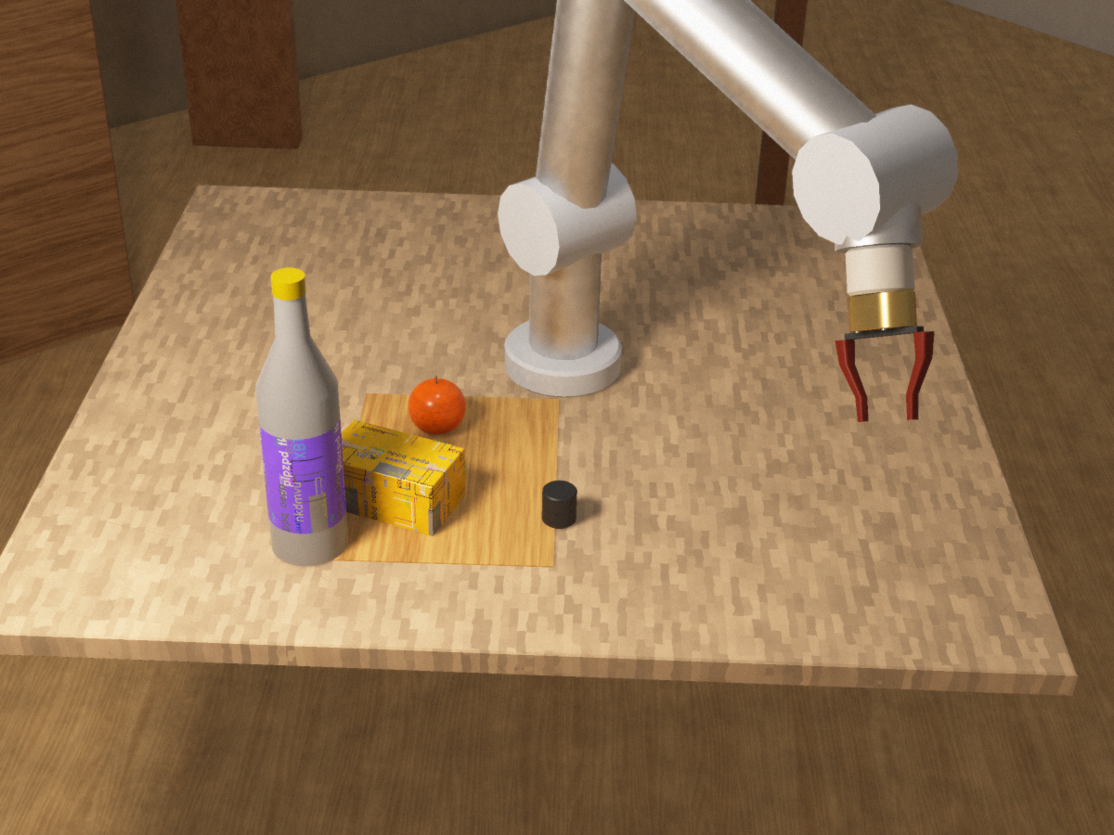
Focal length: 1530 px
Input: Say which is nearer to the lens: pixel <115, 135> or the cylinder at <559, 504>. Tell me briefly.
Output: The cylinder at <559, 504> is closest.
Input: Estimate how far the cylinder at <559, 504> lies from the bottle at <301, 435> in the physical scene. A rough figure will do. Tell me briefly.
Output: Just about 0.3 m.
Input: How far does the camera sit from the bottle at <301, 435>? A rough figure will do. Tell me briefly.
Output: Roughly 1.4 m.
Input: How far away from the viewer does pixel <1021, 34> sit? A rough figure will do. Tell me briefly.
Output: Maybe 4.9 m.
